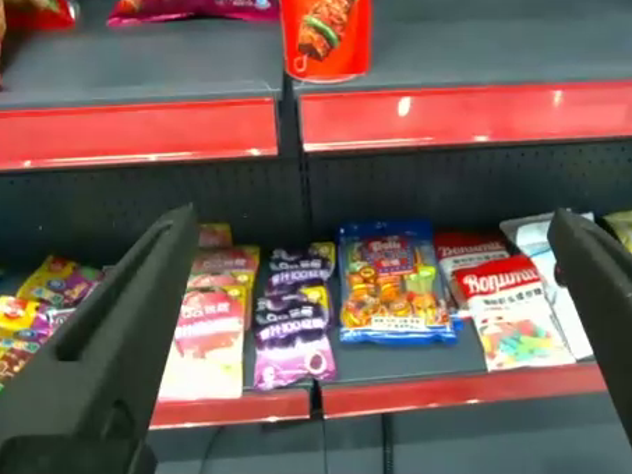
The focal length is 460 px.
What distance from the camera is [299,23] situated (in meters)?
0.309

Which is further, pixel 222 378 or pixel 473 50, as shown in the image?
pixel 222 378

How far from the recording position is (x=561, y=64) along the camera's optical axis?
1.073ft

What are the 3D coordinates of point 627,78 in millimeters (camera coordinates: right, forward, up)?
(226, 311, 115)

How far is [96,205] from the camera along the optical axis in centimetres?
74.1

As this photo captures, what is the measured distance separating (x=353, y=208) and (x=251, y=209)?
0.171 metres

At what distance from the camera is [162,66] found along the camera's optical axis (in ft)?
1.189

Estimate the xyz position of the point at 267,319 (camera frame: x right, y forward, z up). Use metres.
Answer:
(-0.069, 0.659, -0.122)

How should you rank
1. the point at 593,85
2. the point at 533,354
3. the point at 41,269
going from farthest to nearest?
the point at 41,269
the point at 533,354
the point at 593,85

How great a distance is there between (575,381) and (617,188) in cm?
37.8

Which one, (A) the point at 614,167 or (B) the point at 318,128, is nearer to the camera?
(B) the point at 318,128

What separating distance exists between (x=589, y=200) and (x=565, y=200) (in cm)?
4.7

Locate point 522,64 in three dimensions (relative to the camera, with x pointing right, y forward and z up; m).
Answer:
(0.156, 0.330, 0.130)

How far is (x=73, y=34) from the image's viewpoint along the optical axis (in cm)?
44.9

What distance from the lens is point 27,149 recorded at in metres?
0.330

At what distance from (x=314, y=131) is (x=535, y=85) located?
160 millimetres

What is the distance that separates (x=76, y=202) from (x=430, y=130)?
24.50 inches

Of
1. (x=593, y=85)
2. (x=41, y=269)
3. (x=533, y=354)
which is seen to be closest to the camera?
(x=593, y=85)

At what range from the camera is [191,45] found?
402mm

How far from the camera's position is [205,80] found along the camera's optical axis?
1.089ft

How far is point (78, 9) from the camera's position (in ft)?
1.590

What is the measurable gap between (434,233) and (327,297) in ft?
0.812

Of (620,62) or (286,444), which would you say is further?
(286,444)
